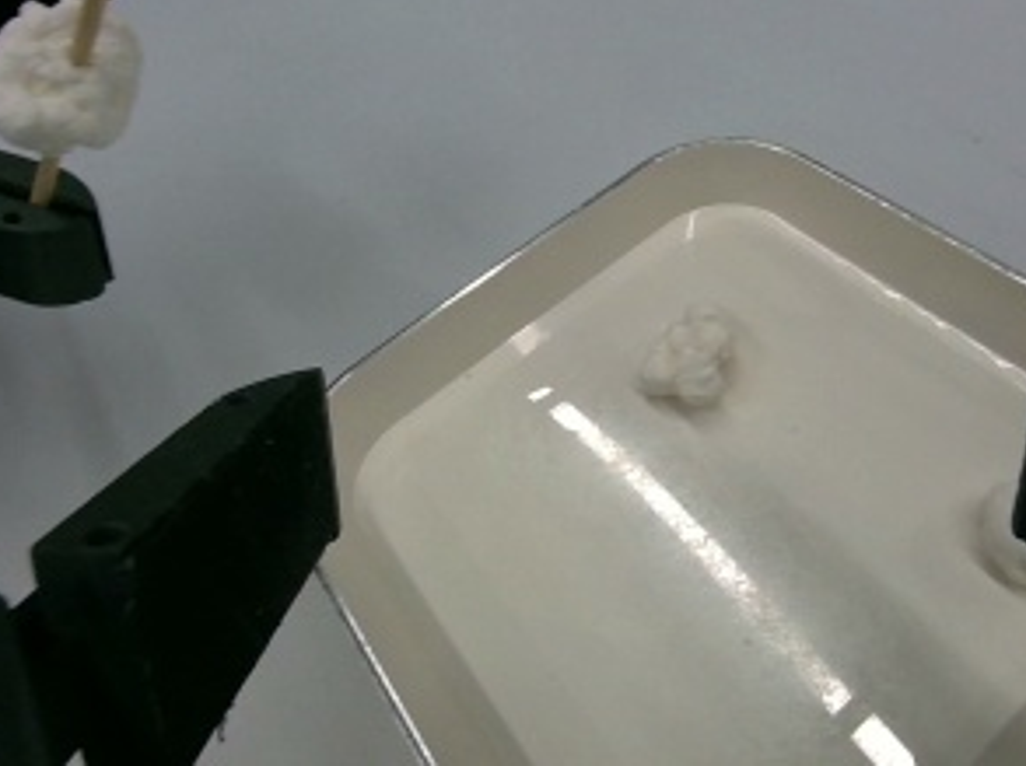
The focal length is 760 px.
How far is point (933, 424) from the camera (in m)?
0.162
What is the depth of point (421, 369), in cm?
18.8
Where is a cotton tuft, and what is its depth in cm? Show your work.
Location: (695, 355)
Endpoints: (680, 402), (693, 312)
Span in pixels = √((693 - 680)² + (402 - 312)²) = 91 px
Physical span ≈ 2.2 cm
Depth = focal length × physical span / span in pixels = 760 × 2.2 / 91 = 18.4 cm
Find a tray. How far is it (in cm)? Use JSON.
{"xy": [477, 299], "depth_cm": 19.0}
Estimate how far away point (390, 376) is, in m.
0.184
